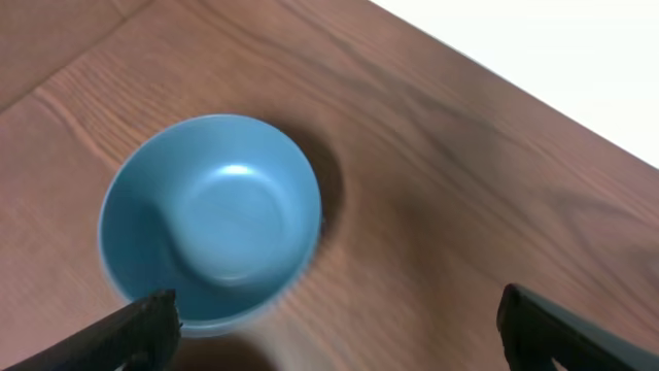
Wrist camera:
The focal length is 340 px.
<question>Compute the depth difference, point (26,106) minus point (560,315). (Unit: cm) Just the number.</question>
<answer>28</answer>
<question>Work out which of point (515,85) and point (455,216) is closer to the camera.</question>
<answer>point (455,216)</answer>
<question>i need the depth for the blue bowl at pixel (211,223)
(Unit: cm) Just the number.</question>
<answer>31</answer>
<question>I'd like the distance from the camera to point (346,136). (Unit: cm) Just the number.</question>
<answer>35</answer>
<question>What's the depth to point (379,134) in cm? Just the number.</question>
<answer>35</answer>
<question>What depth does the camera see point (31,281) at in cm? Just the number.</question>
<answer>29</answer>
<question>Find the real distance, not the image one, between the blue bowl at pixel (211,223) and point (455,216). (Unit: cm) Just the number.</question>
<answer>23</answer>
